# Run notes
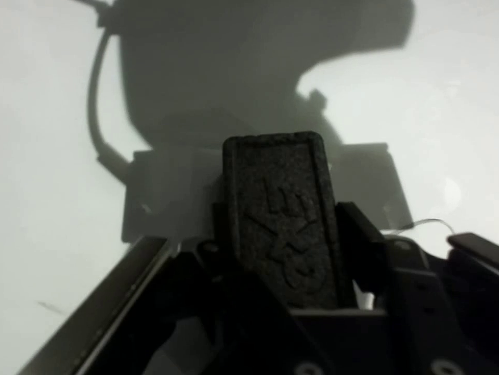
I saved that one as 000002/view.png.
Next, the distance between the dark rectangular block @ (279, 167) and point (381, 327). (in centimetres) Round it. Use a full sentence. A straight line from the dark rectangular block @ (279, 167) to point (381, 327) would be 9 cm long.
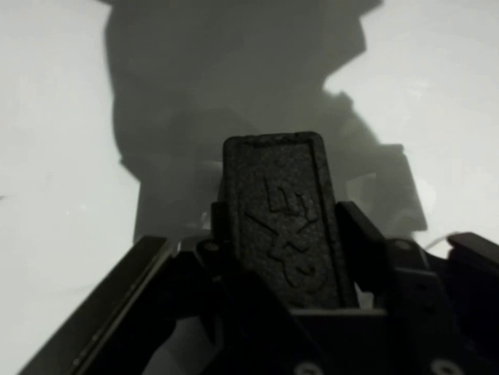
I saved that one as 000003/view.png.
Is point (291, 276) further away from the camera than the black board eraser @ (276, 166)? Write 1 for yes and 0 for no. 0
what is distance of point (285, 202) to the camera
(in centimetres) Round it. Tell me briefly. Point (285, 202) appears at a camera distance of 16 cm.
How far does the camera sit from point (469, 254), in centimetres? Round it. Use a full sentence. Seen from the camera, point (469, 254) lies at a depth of 12 cm.
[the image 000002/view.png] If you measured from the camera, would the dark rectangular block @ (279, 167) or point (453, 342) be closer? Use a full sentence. Weighing the dark rectangular block @ (279, 167) against point (453, 342) for camera distance, the nearer is point (453, 342).
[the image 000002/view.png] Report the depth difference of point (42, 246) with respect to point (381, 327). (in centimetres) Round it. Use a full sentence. How much farther point (42, 246) is than point (381, 327) from the camera: 9 cm.
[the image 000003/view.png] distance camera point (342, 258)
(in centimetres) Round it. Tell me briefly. The camera's distance to point (342, 258) comes out to 15 cm.
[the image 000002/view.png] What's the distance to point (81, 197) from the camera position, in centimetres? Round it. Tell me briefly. The distance from the camera to point (81, 197) is 20 cm.
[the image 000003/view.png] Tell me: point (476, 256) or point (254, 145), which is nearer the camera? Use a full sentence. Of point (476, 256) and point (254, 145), the lower depth value goes to point (476, 256).
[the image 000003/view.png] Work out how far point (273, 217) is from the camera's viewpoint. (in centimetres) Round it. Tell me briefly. Measured from the camera, point (273, 217) is 16 cm away.
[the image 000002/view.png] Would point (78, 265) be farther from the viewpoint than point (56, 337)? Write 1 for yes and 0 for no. 1
